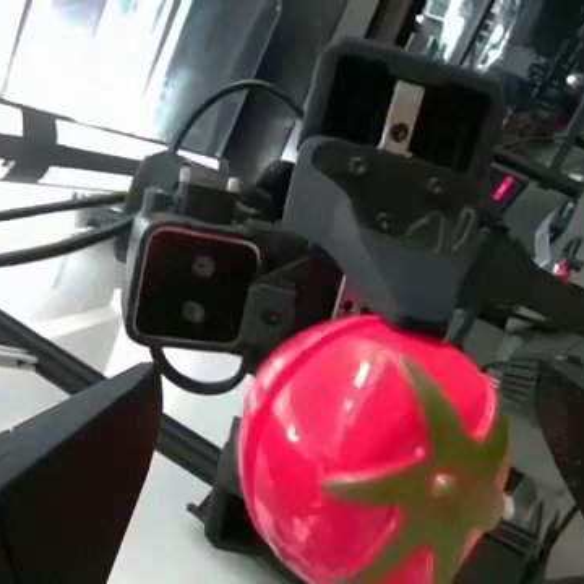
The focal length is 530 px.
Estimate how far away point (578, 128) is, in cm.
326.8
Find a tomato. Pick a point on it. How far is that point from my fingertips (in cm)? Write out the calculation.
Where the fingertips would meet: at (356, 382), depth ≈ 10.9 cm
Tomato: at (369, 446), depth ≈ 8.6 cm
Ahead = object depth − fingertip depth = 8.6 − 10.9 = -2.3 cm
Right of the fingertips ≈ 0.0 cm
Down from the fingertips ≈ 0.7 cm
Total distance = √(ahead² + right² + down²) = √((-2.3)² + 0.0² + 0.7²) = 2.4 cm
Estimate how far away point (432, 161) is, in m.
0.179
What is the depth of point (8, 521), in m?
0.061
